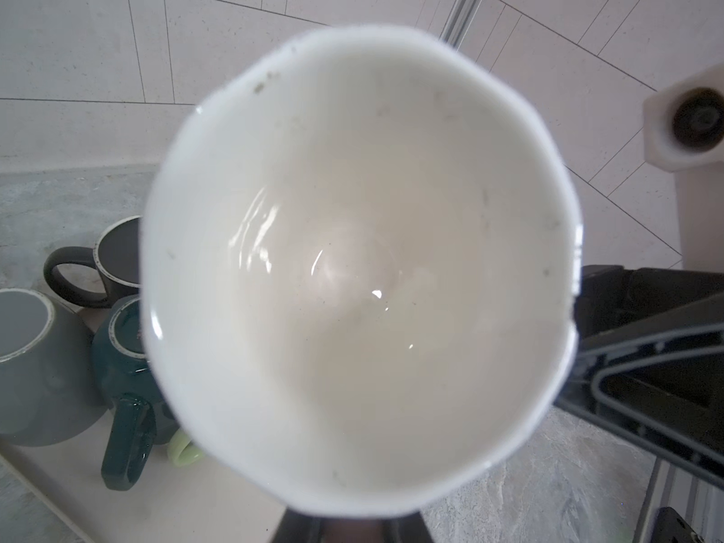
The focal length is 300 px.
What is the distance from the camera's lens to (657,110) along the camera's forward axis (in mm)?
140

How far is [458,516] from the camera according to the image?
29.8cm

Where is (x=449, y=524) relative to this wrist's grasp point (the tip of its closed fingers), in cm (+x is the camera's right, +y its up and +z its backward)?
(9.2, -17.8, -20.1)

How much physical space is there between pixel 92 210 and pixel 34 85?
137 millimetres

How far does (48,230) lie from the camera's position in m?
0.328

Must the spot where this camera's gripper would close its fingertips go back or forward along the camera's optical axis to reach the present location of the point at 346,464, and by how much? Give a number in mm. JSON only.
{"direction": "back", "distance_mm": 26}

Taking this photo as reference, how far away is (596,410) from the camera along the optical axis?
3.99 inches

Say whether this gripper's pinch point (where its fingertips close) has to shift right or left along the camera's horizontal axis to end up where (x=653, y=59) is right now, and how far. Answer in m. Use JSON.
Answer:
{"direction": "right", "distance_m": 0.425}

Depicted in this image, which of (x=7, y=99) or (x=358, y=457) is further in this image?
(x=7, y=99)

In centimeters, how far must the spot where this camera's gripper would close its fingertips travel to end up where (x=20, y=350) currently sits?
21.1

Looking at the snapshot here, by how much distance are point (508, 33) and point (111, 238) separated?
2.334ft

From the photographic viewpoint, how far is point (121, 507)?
210 millimetres

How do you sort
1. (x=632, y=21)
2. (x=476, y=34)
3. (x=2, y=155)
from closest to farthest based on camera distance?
1. (x=2, y=155)
2. (x=632, y=21)
3. (x=476, y=34)

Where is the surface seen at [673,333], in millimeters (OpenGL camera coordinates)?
(91, -17, -93)

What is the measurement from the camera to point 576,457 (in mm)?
399

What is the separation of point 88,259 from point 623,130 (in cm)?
72.2

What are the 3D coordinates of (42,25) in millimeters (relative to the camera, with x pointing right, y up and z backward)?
(-338, 244, -318)

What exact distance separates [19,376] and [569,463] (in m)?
0.549

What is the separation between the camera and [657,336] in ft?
0.309

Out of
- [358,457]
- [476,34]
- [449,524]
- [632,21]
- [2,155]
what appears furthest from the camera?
[476,34]

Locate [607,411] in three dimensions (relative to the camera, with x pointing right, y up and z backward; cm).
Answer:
(8.1, -4.3, -10.2)

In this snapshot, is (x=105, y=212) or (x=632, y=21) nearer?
(x=105, y=212)

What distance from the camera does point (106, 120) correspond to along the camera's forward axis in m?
0.401

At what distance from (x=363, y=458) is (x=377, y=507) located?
0.41 inches

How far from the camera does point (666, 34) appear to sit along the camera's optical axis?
0.470 m

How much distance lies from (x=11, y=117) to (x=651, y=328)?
58.6cm
